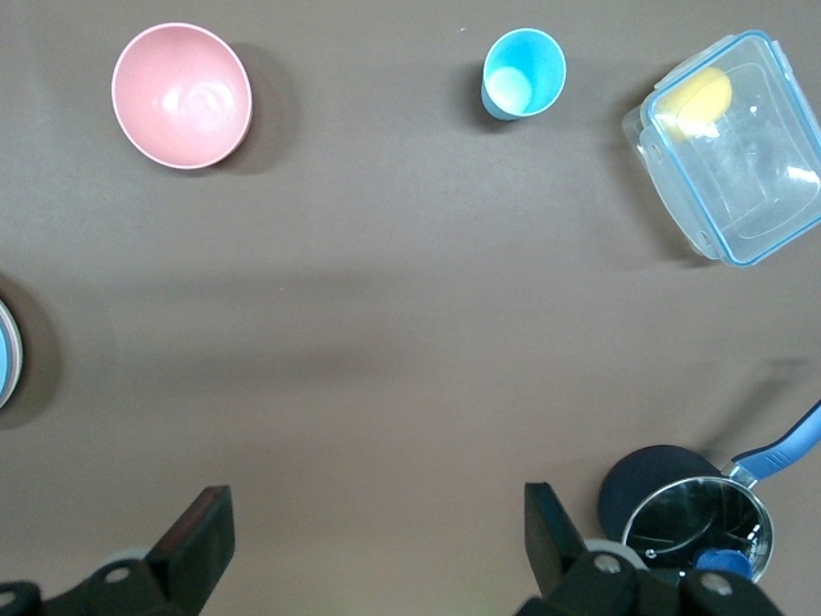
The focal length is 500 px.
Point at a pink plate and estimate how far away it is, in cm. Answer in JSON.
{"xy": [181, 89], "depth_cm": 51.8}
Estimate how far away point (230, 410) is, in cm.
59.8
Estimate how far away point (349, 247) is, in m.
0.565
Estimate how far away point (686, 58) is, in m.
0.534
